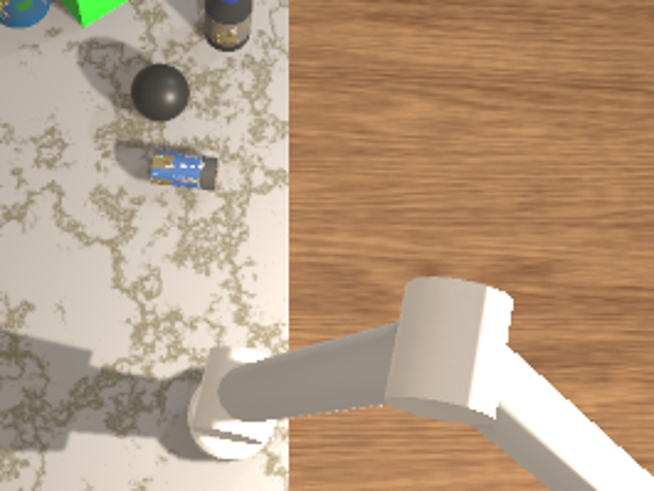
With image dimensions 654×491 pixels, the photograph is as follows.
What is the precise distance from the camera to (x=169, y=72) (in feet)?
3.482

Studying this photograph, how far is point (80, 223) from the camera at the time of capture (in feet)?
3.500

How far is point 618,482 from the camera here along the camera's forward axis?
64.5 cm

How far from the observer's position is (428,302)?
0.580 m

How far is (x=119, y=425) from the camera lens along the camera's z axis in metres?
1.020

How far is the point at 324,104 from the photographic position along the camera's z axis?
199.5cm
